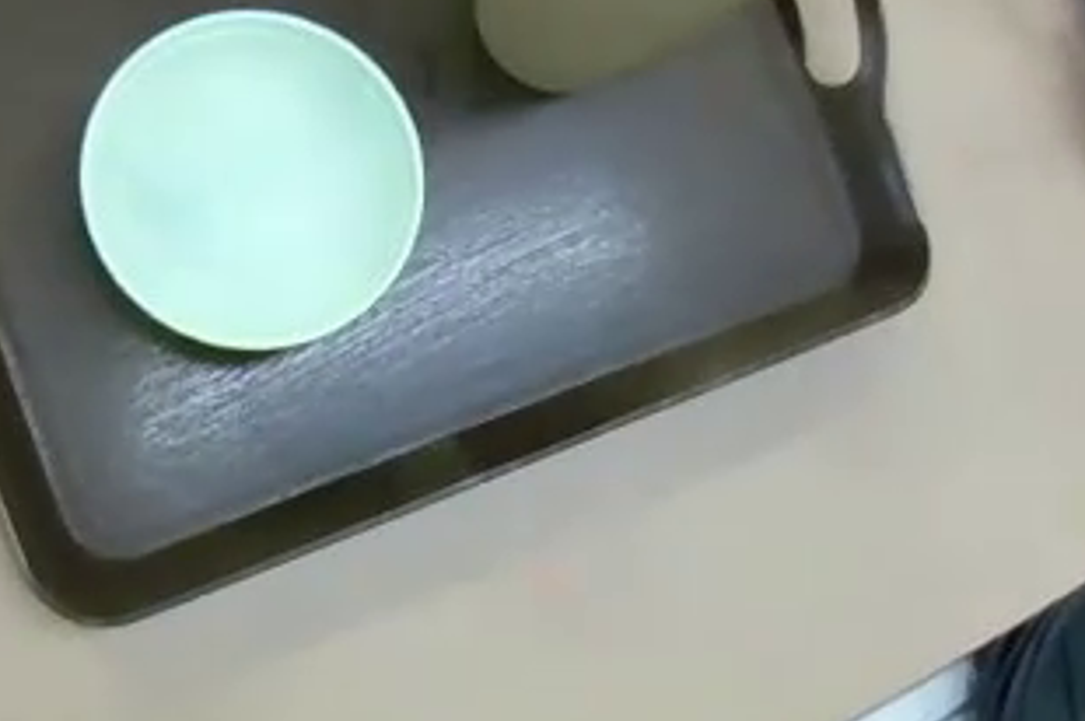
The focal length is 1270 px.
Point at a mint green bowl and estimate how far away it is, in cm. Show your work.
Position in the image: (250, 173)
Endpoints: (82, 180), (421, 180)
Apparent size = 421 - 82 = 339 px
Actual size ≈ 11.7 cm
Depth = focal length × actual size / apparent size = 1270 × 11.7 / 339 = 43.8 cm
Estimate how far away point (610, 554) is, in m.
0.502
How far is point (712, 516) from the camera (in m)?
0.515
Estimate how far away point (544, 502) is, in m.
0.495
